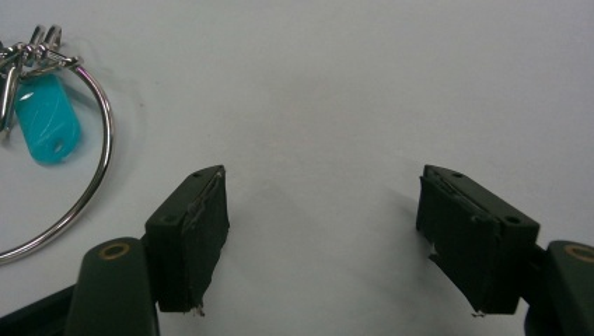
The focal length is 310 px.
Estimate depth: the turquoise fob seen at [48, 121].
That's 0.120 m.
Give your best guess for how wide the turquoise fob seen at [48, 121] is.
I'd estimate 0.020 m.
